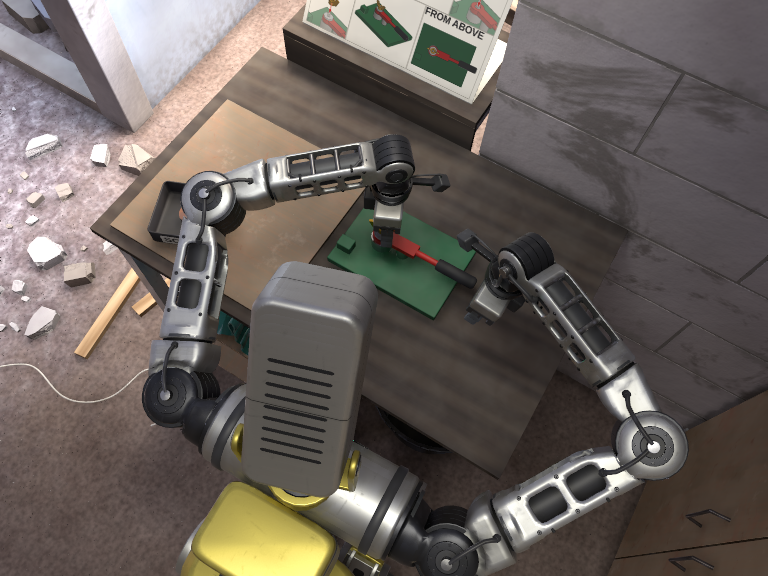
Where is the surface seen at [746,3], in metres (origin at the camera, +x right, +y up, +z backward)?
(0.474, 0.372, -0.849)

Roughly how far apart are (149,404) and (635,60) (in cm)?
89.3

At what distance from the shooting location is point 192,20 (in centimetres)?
237.5

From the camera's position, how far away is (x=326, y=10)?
1.380 m

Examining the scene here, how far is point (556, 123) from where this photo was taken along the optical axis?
3.943 ft

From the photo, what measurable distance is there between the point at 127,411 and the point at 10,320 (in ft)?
1.658

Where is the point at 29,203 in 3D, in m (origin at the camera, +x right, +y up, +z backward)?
(-1.212, 0.289, -2.219)

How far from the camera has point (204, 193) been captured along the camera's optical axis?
96.4 centimetres

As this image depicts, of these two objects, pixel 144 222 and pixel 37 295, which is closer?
pixel 144 222

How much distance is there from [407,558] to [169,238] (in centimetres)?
74.4

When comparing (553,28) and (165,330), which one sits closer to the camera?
(165,330)

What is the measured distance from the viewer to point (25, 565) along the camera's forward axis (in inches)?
69.08

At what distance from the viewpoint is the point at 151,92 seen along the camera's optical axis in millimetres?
2374

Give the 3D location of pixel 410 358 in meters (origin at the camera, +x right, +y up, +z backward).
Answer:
(0.049, -0.130, -1.195)

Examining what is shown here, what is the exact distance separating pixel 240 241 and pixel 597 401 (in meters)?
1.261

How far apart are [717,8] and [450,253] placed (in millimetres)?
594

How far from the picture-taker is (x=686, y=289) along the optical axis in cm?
137.7

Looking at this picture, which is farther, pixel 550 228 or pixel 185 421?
pixel 550 228

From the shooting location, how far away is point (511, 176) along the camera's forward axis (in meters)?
1.374

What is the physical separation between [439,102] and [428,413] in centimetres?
63.4

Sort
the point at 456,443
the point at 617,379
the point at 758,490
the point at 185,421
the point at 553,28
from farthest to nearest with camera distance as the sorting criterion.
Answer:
the point at 758,490 > the point at 456,443 > the point at 553,28 > the point at 185,421 > the point at 617,379

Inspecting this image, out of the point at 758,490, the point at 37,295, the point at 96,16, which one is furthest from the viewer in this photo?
the point at 37,295

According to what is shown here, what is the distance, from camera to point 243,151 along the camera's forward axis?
4.496 feet
